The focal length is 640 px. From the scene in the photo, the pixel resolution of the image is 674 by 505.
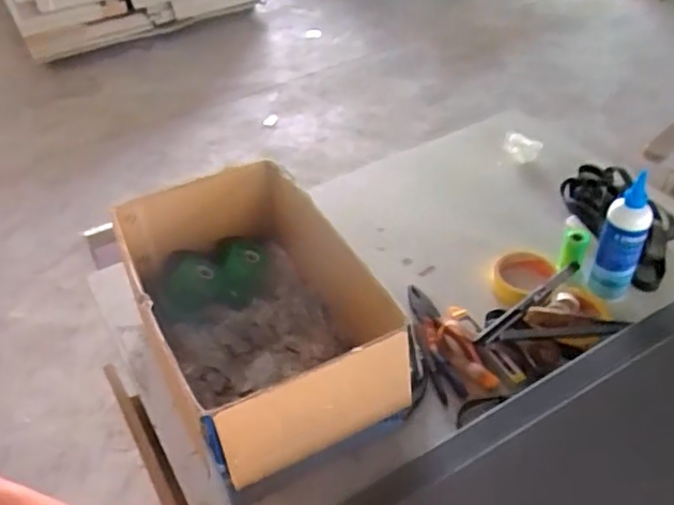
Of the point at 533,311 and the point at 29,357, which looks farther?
the point at 29,357

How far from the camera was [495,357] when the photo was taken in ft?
2.714

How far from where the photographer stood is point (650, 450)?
572mm

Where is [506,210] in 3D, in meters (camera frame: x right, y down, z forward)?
(0.277, -0.069, 1.050)

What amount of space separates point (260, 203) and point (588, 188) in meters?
0.572

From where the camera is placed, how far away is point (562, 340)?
833 mm

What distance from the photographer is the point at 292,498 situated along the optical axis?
0.711 m

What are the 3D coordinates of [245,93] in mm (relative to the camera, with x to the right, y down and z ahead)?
(-392, -680, 2735)

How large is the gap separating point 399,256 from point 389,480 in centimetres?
43.6

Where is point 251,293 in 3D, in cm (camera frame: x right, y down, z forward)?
(-11.7, 5.6, 87.7)

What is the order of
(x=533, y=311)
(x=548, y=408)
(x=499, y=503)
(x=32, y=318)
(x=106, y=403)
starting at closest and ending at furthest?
(x=499, y=503), (x=548, y=408), (x=533, y=311), (x=106, y=403), (x=32, y=318)

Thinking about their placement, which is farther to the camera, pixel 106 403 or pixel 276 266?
pixel 106 403

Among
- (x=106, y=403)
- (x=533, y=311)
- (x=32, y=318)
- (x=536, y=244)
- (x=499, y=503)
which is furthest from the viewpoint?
(x=32, y=318)

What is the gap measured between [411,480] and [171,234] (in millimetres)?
455

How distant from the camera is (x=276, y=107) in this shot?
2698mm

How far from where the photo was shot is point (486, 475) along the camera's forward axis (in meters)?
0.598

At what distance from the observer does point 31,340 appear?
5.820 feet

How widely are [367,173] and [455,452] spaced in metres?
0.654

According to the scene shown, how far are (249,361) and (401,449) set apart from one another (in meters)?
0.221

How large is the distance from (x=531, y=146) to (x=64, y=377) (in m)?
1.300

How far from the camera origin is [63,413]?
1.650m

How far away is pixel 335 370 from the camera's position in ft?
2.051
